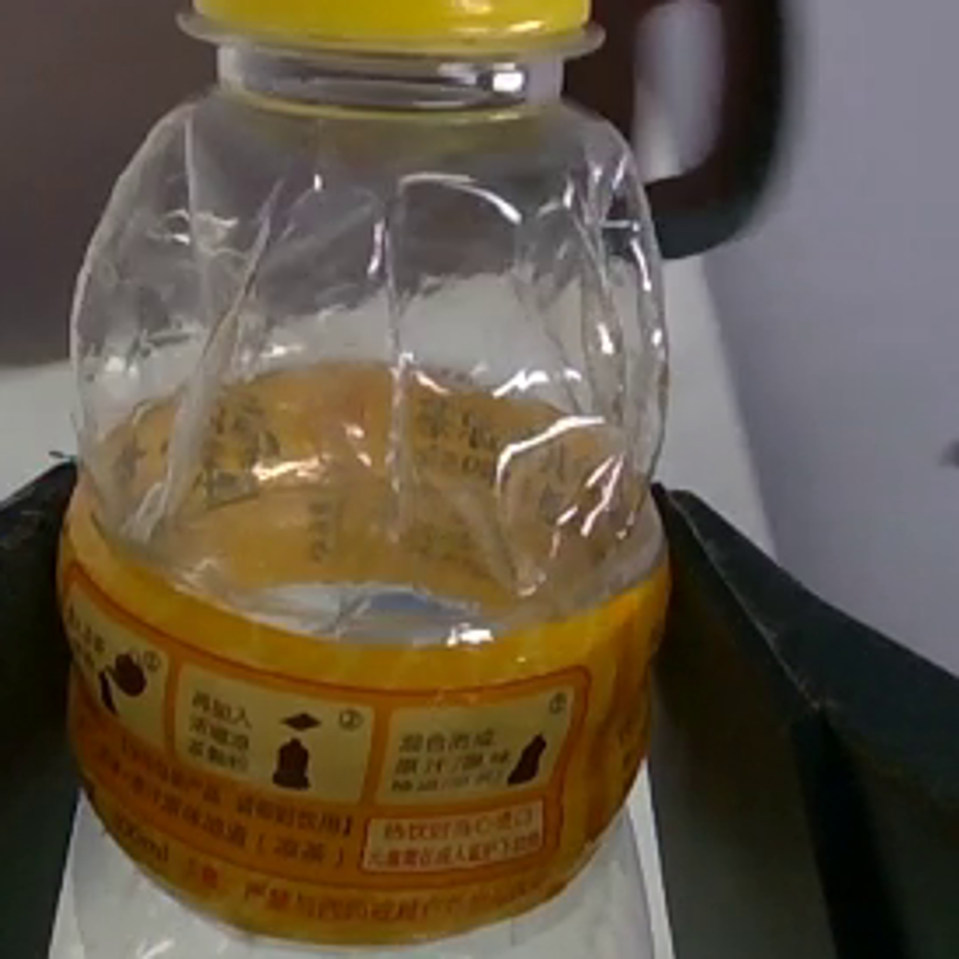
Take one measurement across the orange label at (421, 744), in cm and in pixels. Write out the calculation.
Physical span ≈ 4.7 cm
Opposite edges: (72, 702), (635, 771)
Span in pixels = √((635 − 72)² + (771 − 702)²) = 567 px
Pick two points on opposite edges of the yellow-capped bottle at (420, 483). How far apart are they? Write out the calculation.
Physical span ≈ 4.6 cm
Opposite edges: (82, 473), (646, 490)
Span in pixels = √((646 − 82)² + (490 − 473)²) = 564 px
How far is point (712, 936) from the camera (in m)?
0.104
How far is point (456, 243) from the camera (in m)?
0.103
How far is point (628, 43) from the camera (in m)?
0.396
